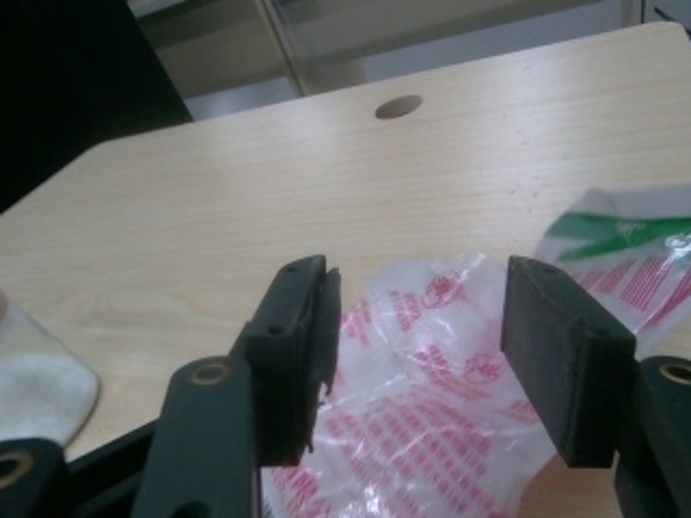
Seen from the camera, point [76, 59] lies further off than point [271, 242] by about 35.5 inches.
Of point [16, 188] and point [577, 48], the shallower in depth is point [577, 48].
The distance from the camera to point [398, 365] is 7.3 inches.
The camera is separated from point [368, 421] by 6.9 inches.
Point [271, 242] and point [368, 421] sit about 8.3 inches from each other.
